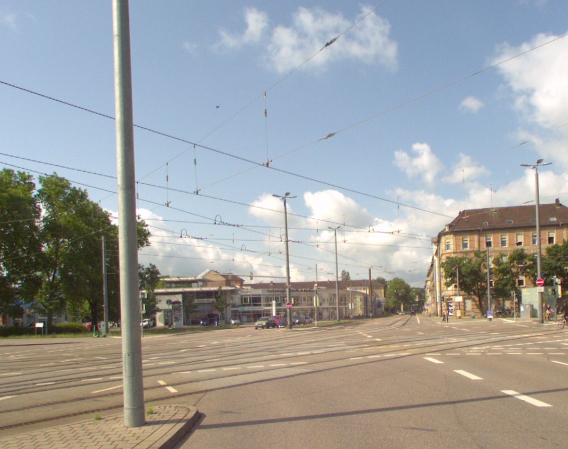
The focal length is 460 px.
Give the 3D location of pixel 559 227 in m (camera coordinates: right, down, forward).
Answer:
(47.75, 0.44, 77.24)

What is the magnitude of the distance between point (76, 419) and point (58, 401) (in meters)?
2.78

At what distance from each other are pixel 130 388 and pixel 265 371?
12.0ft

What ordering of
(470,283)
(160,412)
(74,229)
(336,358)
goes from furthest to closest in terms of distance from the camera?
1. (470,283)
2. (74,229)
3. (336,358)
4. (160,412)

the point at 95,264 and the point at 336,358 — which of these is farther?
the point at 95,264

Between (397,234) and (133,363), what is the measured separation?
47.6 feet

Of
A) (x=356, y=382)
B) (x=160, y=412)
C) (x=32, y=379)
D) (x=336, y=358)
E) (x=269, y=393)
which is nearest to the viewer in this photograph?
(x=160, y=412)

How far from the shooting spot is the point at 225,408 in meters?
7.30

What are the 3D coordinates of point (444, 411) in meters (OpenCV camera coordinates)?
(2.56, 2.91, 6.74)

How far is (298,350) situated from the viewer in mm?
19372

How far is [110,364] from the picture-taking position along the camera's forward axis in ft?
53.3

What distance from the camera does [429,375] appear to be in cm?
1072

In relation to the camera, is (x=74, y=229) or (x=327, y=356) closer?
(x=327, y=356)

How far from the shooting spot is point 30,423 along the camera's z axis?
22.4 feet

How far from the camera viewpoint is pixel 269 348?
69.4 feet

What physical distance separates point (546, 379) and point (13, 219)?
55.8 m

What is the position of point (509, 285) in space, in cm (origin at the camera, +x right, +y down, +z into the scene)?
(3633, 955, 7084)

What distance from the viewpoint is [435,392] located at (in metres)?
8.40

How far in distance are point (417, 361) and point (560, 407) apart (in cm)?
674

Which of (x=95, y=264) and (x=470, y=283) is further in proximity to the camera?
(x=470, y=283)

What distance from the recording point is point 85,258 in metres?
57.5

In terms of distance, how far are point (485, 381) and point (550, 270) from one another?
68944 millimetres

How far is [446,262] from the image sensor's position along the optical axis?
72593mm
